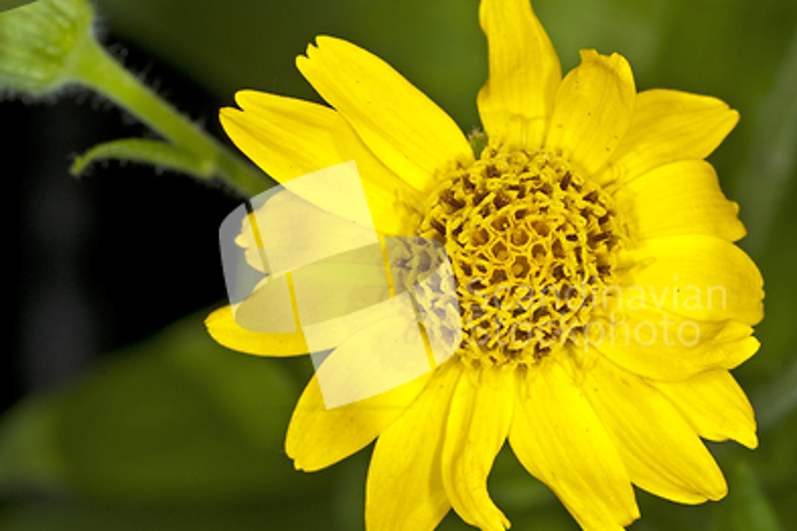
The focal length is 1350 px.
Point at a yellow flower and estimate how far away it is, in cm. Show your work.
Position in the image: (540, 270)
Opposite edges: (349, 43), (637, 513)
Span in the image = √((637 − 349)² + (513 − 43)²) = 551 px
True span ≈ 5.0 cm
Depth = focal length × true span ÷ span in the image = 1350 × 5.0 ÷ 551 = 12.3 cm
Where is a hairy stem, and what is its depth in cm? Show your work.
Position in the image: (163, 118)
Opposite edges: (76, 51), (260, 191)
Span in the image = √((260 − 76)² + (191 − 51)²) = 231 px
True span ≈ 2.3 cm
Depth = focal length × true span ÷ span in the image = 1350 × 2.3 ÷ 231 = 13.4 cm
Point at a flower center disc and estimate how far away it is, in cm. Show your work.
Position in the image: (522, 252)
Opposite edges: (516, 153), (528, 363)
Span in the image = √((528 − 516)² + (363 − 153)²) = 210 px
True span ≈ 1.9 cm
Depth = focal length × true span ÷ span in the image = 1350 × 1.9 ÷ 210 = 12.2 cm
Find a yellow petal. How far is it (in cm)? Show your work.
Position in the image: (315, 150)
Opposite edges: (226, 108), (410, 213)
Span in the image = √((410 − 226)² + (213 − 108)²) = 212 px
True span ≈ 1.9 cm
Depth = focal length × true span ÷ span in the image = 1350 × 1.9 ÷ 212 = 12.1 cm
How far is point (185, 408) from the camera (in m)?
0.186
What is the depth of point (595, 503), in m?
0.119
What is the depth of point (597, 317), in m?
0.126
